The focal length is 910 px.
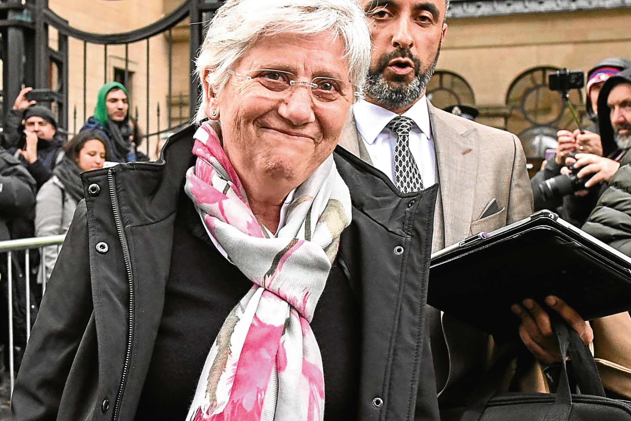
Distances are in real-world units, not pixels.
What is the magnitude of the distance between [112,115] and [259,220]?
6.27 m

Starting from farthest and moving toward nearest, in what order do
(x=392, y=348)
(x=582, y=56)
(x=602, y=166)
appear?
(x=582, y=56) > (x=602, y=166) > (x=392, y=348)

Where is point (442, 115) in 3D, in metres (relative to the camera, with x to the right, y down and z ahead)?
(0.36, -0.27, 2.65)

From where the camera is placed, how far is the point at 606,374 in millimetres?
2190

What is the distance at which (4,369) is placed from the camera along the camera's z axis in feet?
22.7

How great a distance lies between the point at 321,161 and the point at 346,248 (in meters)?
0.20

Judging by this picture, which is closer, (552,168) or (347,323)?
(347,323)

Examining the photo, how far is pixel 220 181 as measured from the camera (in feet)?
6.36

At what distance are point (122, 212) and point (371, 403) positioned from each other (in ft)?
2.08

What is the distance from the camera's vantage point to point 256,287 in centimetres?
189

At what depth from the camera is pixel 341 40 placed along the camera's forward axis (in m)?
1.99

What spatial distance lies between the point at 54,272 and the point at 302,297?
0.54m

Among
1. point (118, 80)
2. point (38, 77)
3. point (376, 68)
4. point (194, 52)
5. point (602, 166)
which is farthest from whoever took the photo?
point (118, 80)

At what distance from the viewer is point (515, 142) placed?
268 centimetres

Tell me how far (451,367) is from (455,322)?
0.39ft

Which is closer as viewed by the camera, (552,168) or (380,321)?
(380,321)

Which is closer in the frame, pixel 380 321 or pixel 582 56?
pixel 380 321

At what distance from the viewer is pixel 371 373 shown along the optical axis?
1839 mm

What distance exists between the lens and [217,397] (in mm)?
1776

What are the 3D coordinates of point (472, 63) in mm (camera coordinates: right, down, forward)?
(4850, -4540, 28608)

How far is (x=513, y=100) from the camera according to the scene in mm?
28672

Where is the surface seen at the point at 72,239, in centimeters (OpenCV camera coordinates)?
(-51, 6, 187)

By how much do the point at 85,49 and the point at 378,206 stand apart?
5.14m
